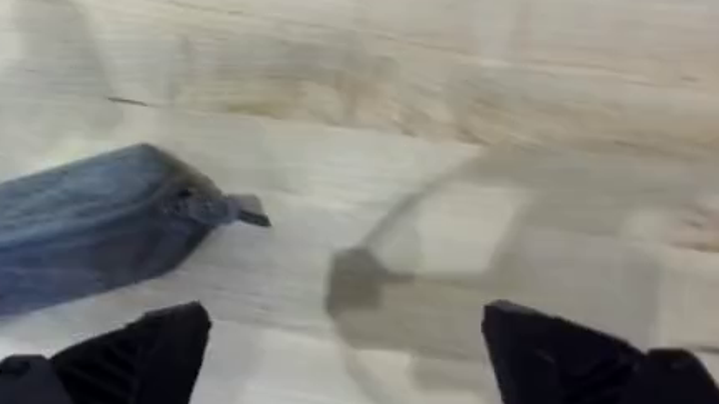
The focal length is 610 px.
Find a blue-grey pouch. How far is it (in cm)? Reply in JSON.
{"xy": [74, 230], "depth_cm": 32.7}
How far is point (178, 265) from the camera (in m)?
0.40
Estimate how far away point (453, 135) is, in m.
0.37
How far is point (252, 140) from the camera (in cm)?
39.2
